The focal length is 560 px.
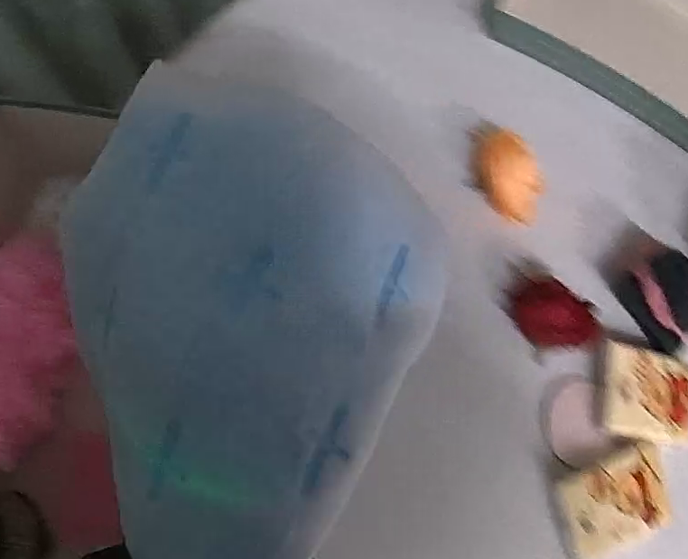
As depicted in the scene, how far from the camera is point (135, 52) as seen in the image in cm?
88.6

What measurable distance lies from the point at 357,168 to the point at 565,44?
351mm

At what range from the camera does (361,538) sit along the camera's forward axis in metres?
0.248

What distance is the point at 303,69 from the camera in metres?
0.345

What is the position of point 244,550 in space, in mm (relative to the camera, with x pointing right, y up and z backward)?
(-12, -35, -66)

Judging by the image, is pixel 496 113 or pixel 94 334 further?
pixel 496 113

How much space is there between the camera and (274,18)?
1.188 feet

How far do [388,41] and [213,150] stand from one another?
1.075 feet

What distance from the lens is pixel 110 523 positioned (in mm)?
236

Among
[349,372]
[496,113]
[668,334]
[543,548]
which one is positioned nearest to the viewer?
[349,372]

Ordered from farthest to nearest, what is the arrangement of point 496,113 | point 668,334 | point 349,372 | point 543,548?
1. point 496,113
2. point 668,334
3. point 543,548
4. point 349,372

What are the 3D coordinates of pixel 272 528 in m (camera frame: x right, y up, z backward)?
(-0.008, -0.032, -0.066)

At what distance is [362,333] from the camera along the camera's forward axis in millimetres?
68

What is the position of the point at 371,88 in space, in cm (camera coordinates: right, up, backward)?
(2.2, 12.0, -34.2)

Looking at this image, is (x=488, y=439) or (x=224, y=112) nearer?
(x=224, y=112)

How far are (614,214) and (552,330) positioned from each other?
0.097m

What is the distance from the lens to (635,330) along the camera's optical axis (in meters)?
0.297

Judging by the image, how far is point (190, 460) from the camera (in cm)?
6.6

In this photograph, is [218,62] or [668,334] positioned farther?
[218,62]

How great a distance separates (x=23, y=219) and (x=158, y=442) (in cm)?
28.3

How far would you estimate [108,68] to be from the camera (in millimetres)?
799
